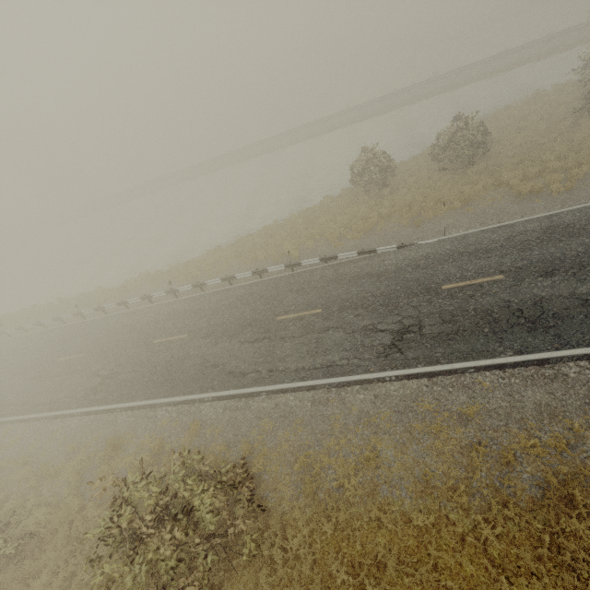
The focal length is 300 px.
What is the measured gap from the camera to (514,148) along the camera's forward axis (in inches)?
716

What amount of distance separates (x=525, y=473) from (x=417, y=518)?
2950mm

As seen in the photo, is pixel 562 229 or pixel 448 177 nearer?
pixel 562 229

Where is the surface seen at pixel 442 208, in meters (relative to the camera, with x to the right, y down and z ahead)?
(8.34, -4.89, 16.73)

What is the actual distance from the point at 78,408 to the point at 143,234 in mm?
24053

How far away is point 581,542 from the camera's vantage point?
6383 millimetres

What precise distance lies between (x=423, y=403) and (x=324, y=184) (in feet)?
70.1

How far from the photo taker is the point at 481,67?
1298 inches

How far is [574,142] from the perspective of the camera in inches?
663

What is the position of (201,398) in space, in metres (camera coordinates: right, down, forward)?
(-3.95, 4.38, 12.45)

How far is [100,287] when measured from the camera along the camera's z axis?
23984 mm

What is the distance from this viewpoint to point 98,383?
15383 millimetres

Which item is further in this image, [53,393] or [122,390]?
[53,393]

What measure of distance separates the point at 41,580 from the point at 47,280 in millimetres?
32987

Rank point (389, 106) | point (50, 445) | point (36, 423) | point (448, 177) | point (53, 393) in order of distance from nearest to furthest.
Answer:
point (50, 445), point (36, 423), point (53, 393), point (448, 177), point (389, 106)

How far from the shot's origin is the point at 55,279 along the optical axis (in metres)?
32.4

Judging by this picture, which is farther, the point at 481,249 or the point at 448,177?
the point at 448,177

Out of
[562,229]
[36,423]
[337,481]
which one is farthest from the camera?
[36,423]
